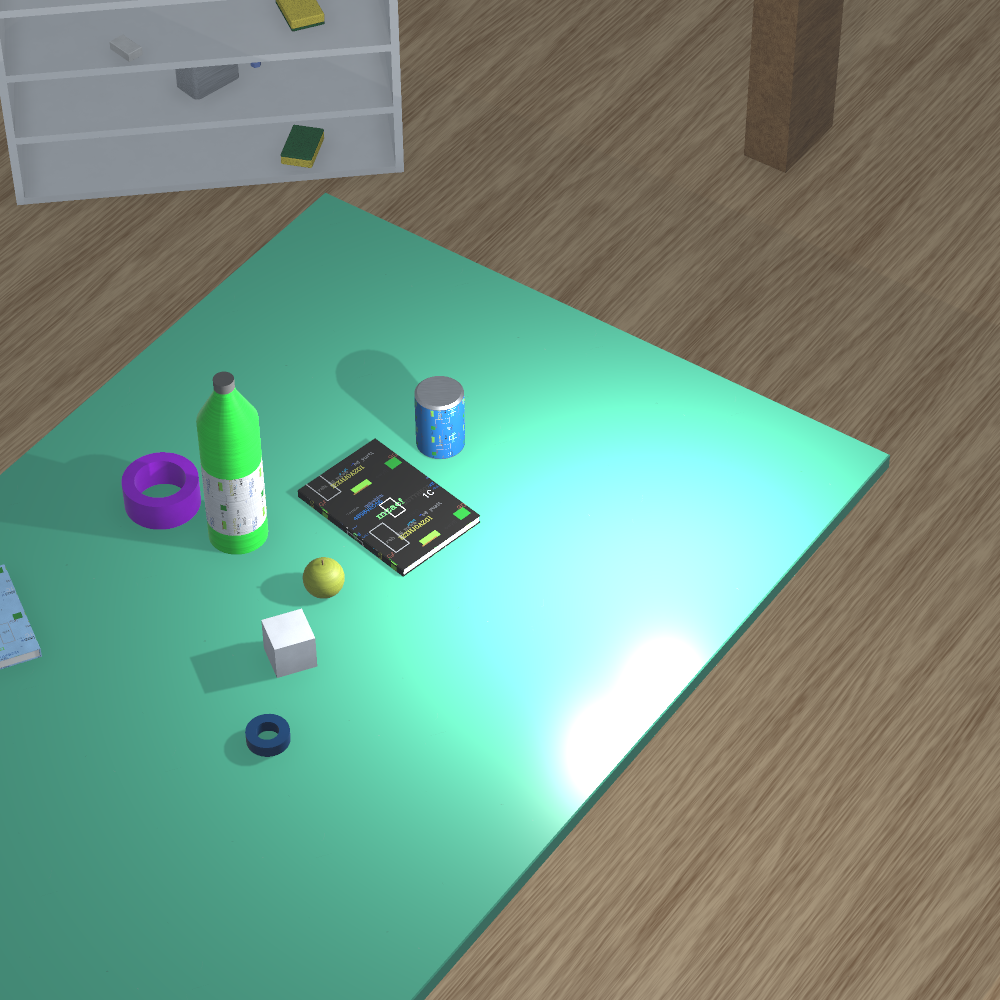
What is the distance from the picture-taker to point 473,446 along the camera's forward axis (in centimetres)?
464.9

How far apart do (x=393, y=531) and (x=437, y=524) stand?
0.066 m

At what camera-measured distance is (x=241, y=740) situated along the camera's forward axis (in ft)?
13.939

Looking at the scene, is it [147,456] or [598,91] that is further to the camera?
[598,91]

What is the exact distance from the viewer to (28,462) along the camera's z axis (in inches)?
182.33

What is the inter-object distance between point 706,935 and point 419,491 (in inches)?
36.68

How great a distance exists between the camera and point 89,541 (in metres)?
4.516

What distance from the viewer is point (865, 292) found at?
19.804 feet

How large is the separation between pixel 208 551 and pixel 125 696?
0.967 feet

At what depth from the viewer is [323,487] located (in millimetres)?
4570

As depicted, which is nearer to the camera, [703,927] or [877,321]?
[703,927]

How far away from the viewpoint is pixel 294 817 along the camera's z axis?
13.628 ft

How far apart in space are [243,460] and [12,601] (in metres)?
0.393

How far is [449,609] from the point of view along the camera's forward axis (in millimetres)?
4417

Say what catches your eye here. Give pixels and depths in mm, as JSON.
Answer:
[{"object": "cube", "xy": [289, 643], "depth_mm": 4293}, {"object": "can", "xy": [439, 417], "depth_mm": 4562}]

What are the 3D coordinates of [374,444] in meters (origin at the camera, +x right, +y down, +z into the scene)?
(-0.189, -0.083, 4.633)

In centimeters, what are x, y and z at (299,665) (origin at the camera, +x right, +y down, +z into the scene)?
(-28.2, 23.2, 432.7)

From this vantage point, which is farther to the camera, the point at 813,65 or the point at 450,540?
the point at 813,65
